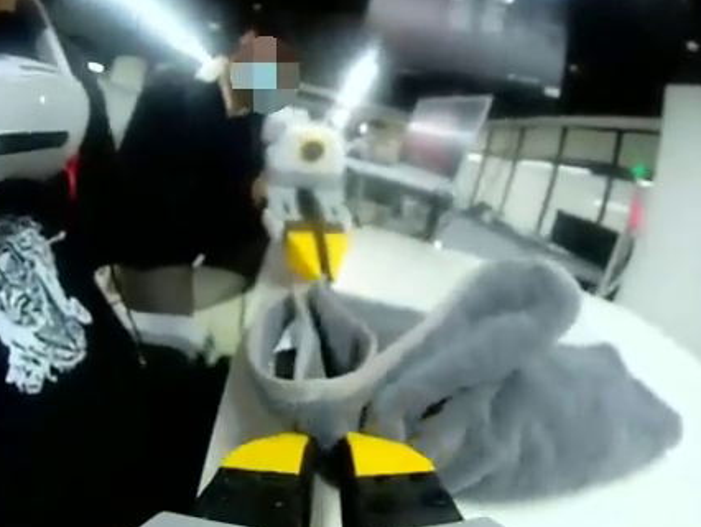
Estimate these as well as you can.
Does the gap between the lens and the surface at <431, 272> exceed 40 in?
no
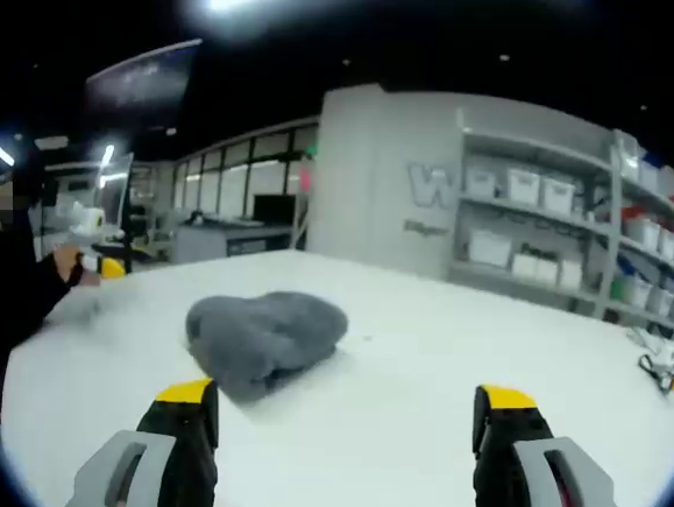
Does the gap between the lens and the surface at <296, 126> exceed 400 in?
no
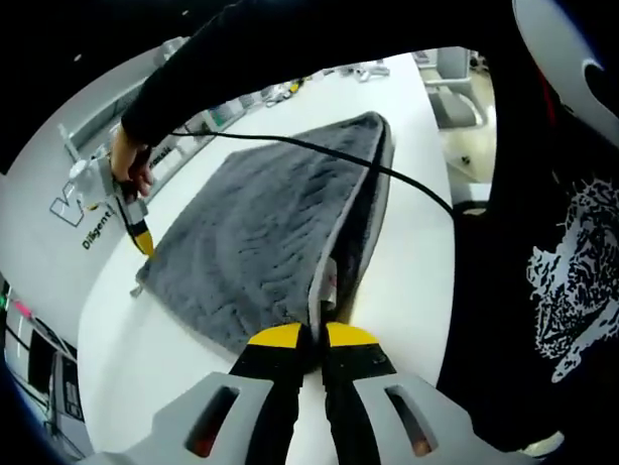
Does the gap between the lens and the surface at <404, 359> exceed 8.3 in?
no
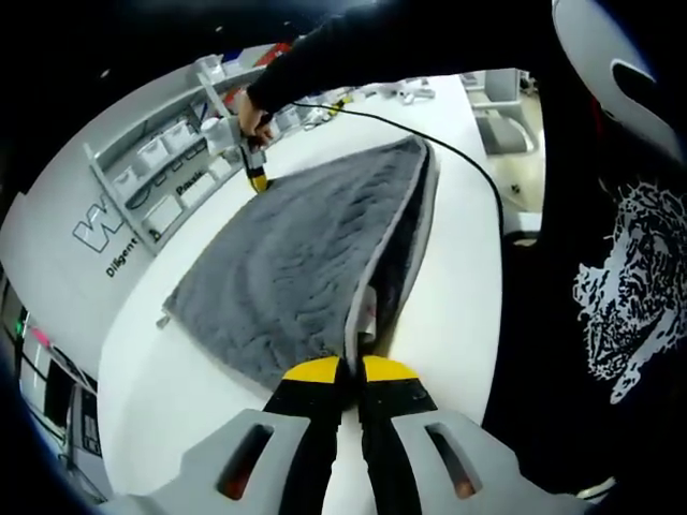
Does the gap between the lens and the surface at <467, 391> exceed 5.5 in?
no
